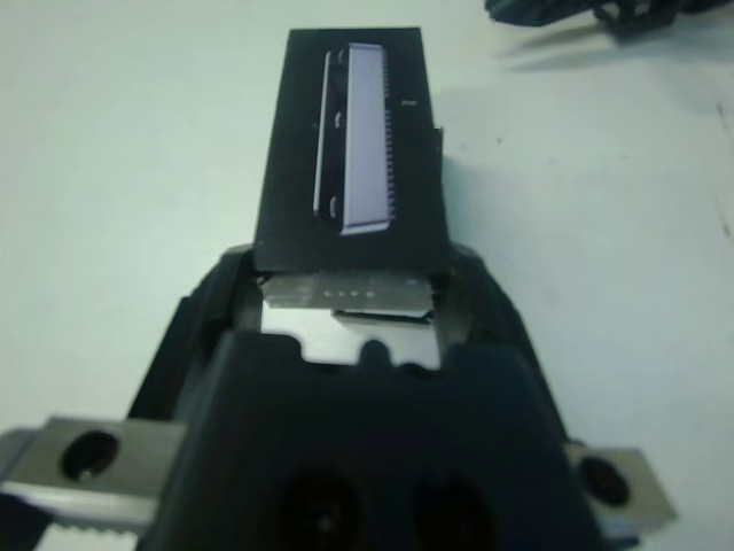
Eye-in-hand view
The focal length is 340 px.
> How far back from the lens is the spot at x=408, y=23? Measure in cm. Use a full sentence.
The range from the camera to the spot at x=408, y=23 is 23.8 centimetres.
> depth of the spot at x=404, y=238
Measure in cm. Use a full sentence.
Relative to the camera, the spot at x=404, y=238 sits at a depth of 9.7 centimetres.
> Distance between the spot at x=408, y=23 and the spot at x=404, y=238 please
Measure in cm. Use a full sentence.
The Euclidean distance from the spot at x=408, y=23 to the spot at x=404, y=238 measures 22.1 centimetres.
> Estimate the distance that separates the spot at x=75, y=156 and the spot at x=309, y=278. Measure in cm. Reply in plain English.
Straight-line distance, the spot at x=75, y=156 to the spot at x=309, y=278: 27.8 centimetres.
> In terms of depth, which comes first from the camera: the spot at x=75, y=156 or the spot at x=309, y=278? Use a full sentence.
Of the spot at x=309, y=278 and the spot at x=75, y=156, the one nearer the lens is the spot at x=309, y=278.
> Along the viewing direction, how far away is the spot at x=661, y=114? Measure in cm. Use a full sentence.
The distance from the camera to the spot at x=661, y=114 is 18.0 centimetres.
> How far away does the spot at x=666, y=87 sit from the point where this was shot? Measure in cm. Use a full sentence.
The camera is separated from the spot at x=666, y=87 by 18.4 centimetres.
